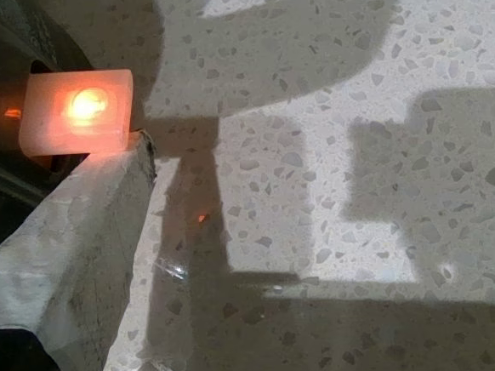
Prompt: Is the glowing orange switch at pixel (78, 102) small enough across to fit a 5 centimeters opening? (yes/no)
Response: yes

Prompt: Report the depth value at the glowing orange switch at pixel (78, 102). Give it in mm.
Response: From where the picture was taken, the glowing orange switch at pixel (78, 102) is about 117 millimeters away.

